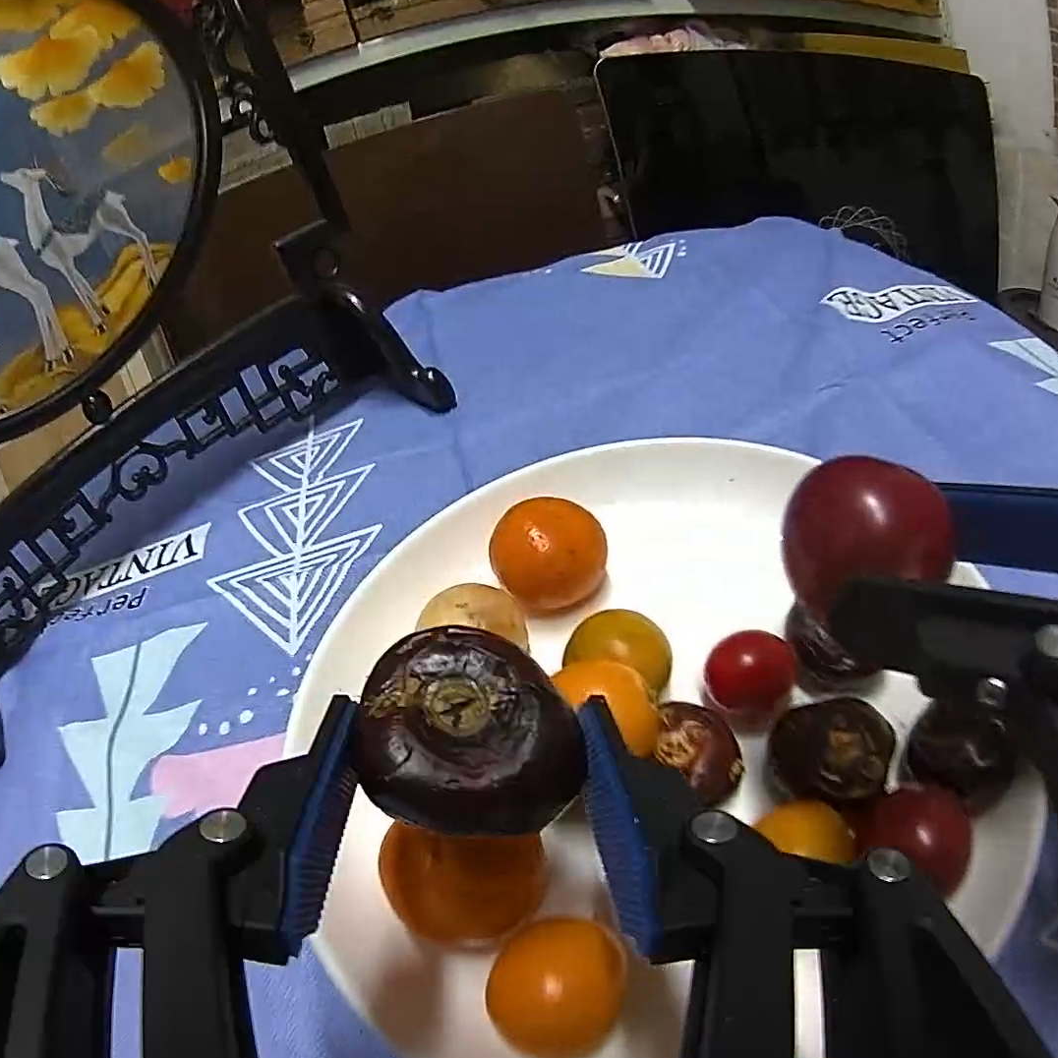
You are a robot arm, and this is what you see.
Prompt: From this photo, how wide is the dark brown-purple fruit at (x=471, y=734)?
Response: About 4.3cm.

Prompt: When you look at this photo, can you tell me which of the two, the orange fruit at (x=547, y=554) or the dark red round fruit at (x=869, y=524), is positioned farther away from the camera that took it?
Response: The orange fruit.

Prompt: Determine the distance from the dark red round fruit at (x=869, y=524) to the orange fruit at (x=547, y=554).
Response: About 13.0cm.

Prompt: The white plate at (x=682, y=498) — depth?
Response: About 24.5cm.

